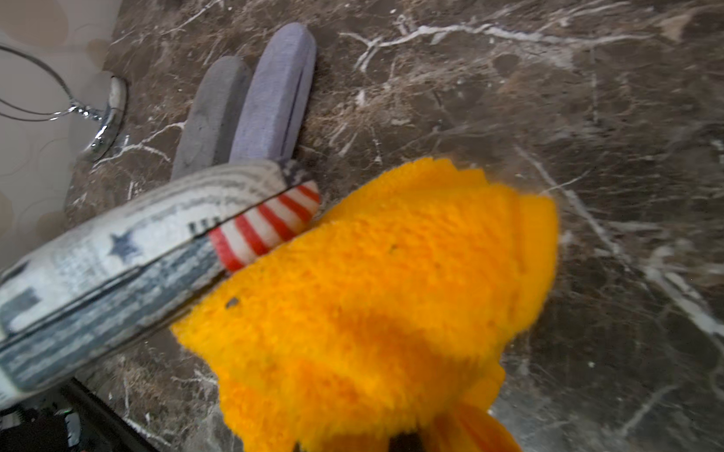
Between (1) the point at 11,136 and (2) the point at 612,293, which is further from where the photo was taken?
(1) the point at 11,136

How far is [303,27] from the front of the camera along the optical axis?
10.30 inches

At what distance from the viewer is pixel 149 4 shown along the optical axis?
19.60 inches

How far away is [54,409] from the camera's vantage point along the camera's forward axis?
370mm

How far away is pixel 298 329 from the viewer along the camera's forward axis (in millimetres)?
63

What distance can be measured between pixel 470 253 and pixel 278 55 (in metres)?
0.266

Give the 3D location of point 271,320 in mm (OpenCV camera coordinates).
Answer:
(-20, 20, 65)

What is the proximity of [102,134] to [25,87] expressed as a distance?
185 mm

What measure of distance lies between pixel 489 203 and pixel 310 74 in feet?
0.836

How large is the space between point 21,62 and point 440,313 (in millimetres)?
775

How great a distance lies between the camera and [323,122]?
0.271 m

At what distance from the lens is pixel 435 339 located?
62mm

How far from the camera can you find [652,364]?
0.147m

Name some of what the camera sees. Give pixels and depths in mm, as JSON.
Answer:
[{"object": "case", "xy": [123, 252], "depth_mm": 76}, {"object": "cloth", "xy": [372, 288], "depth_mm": 62}]

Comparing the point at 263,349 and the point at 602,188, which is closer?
the point at 263,349

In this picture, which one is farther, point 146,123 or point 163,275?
point 146,123

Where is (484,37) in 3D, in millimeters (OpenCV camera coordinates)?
(90, -129, 214)

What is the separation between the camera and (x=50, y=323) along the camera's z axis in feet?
0.261
